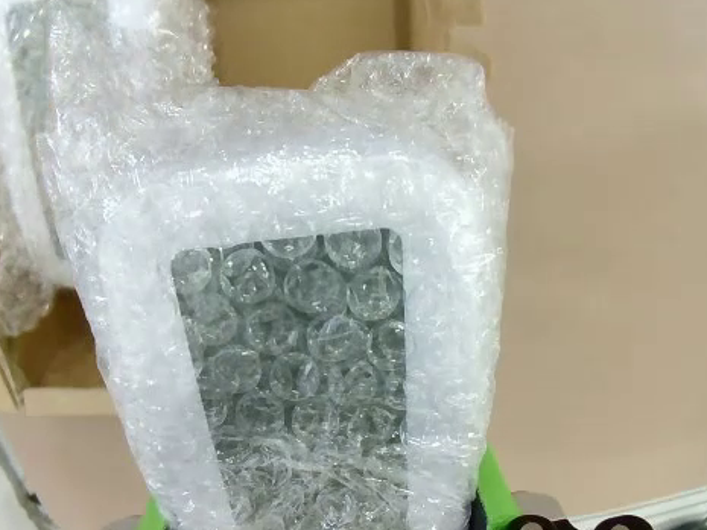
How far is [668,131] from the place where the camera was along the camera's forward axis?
0.263m

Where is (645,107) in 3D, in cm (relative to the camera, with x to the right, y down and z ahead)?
(15.4, -8.5, 25.6)

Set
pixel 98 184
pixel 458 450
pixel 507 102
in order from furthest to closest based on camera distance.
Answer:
pixel 507 102 → pixel 458 450 → pixel 98 184

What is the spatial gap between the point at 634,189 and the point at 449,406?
0.232m

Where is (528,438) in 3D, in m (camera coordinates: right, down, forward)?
(0.120, 0.116, 0.351)

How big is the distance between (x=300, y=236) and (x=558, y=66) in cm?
21.3

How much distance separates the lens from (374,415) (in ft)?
0.330

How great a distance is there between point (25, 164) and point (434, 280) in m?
0.167

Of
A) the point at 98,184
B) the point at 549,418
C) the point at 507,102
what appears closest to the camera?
the point at 98,184

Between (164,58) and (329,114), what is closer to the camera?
(329,114)

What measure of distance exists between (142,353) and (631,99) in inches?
10.43

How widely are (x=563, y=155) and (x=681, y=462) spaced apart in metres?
0.301

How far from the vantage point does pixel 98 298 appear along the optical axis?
0.284ft

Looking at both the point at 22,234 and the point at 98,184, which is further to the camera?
the point at 22,234

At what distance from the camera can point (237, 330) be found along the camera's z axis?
0.092 m

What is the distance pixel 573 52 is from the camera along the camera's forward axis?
24.3 cm

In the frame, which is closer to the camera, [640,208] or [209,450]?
[209,450]

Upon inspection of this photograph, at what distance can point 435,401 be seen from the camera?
10.1 cm

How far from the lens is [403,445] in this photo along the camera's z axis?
0.340ft

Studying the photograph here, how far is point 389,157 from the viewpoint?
3.34 inches

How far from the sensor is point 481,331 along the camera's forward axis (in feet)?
0.319

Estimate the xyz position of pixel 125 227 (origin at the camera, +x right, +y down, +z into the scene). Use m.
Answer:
(-0.036, -0.006, 0.082)

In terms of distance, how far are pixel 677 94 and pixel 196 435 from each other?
286mm
